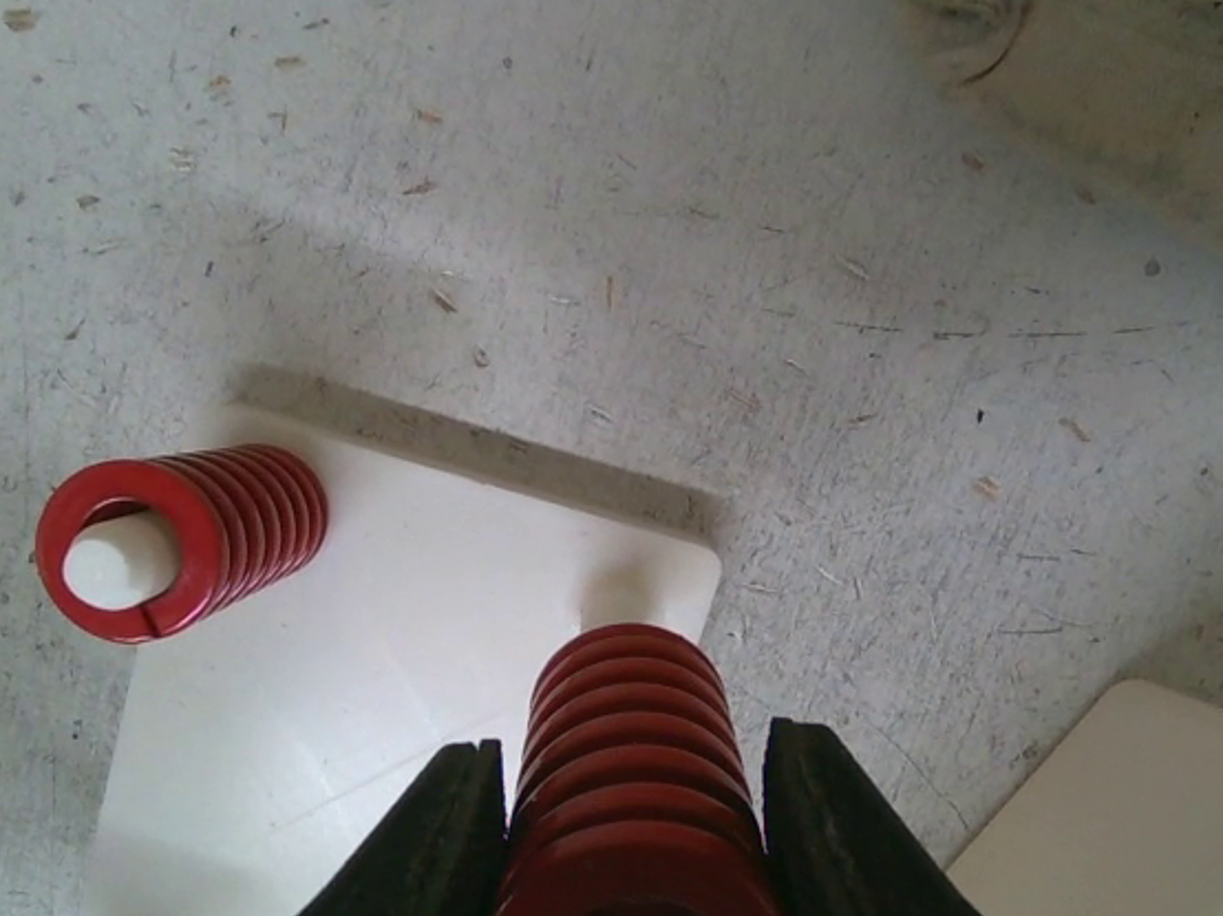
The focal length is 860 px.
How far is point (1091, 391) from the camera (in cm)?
19.7
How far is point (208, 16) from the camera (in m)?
0.184
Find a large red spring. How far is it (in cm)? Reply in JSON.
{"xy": [678, 890], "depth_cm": 7.7}
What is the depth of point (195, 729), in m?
0.192
